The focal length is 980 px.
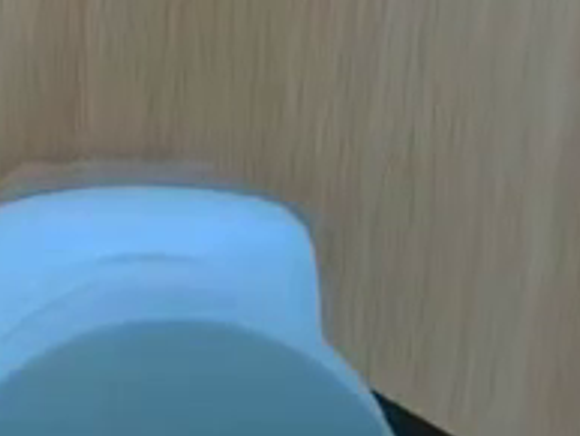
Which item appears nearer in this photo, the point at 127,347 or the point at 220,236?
the point at 127,347

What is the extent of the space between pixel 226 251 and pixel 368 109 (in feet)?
0.215

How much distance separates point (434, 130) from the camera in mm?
154

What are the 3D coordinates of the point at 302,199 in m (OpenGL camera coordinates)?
(0.001, 0.003, -0.154)

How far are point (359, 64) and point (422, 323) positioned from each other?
42 millimetres

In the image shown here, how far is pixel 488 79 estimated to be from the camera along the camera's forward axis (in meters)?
0.153

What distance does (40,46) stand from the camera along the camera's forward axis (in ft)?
0.466

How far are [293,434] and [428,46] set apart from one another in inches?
3.56

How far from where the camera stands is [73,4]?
0.141 m

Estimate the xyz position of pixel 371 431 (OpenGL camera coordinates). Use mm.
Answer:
(6, -16, -74)

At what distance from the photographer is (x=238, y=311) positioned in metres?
0.073

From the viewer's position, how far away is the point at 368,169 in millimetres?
154

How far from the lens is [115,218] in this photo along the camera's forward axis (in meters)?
0.091

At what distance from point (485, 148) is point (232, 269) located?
0.251 feet

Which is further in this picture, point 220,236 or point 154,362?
point 220,236

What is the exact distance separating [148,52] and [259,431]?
8.6cm

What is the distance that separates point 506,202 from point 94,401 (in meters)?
0.102

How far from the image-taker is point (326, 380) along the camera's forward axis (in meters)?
0.072

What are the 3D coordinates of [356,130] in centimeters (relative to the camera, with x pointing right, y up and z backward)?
(0.9, 1.3, -15.2)

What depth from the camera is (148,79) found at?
5.73 inches
